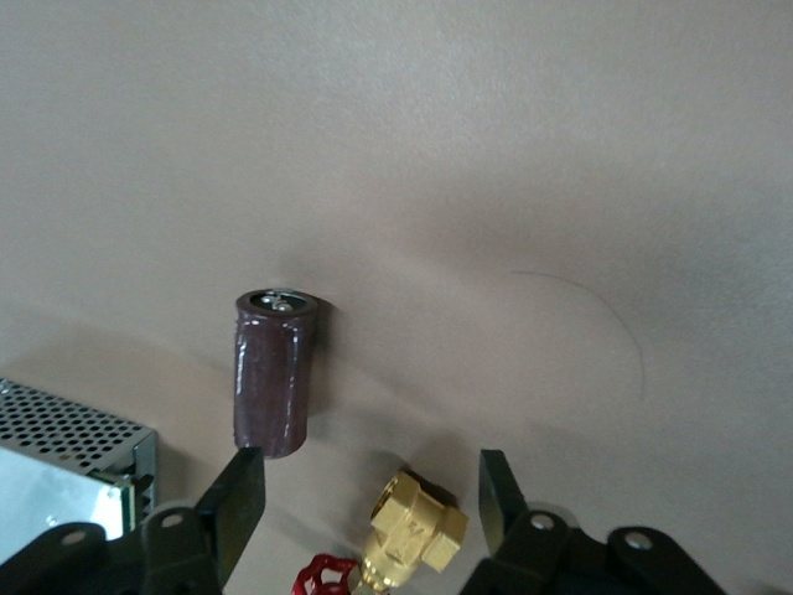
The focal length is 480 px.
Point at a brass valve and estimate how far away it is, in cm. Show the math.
Pixel: (415, 531)
Edge pixels: (370, 521), (450, 561)
Span in the image = √((450 − 370)² + (561 − 521)²) = 89 px
Actual span ≈ 3.4 cm
Distance = focal length × actual span ÷ span in the image = 480 × 3.4 ÷ 89 = 18.3 cm
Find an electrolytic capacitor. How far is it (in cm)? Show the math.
Pixel: (274, 373)
Edge pixels: (273, 458), (277, 289)
Span in the image = √((277 − 273)² + (458 − 289)²) = 169 px
Actual span ≈ 6.7 cm
Distance = focal length × actual span ÷ span in the image = 480 × 6.7 ÷ 169 = 19.0 cm
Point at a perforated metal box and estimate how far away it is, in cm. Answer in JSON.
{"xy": [62, 465], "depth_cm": 20.2}
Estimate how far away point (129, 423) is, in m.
0.234
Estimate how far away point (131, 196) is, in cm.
19.8
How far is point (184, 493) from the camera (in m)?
0.240
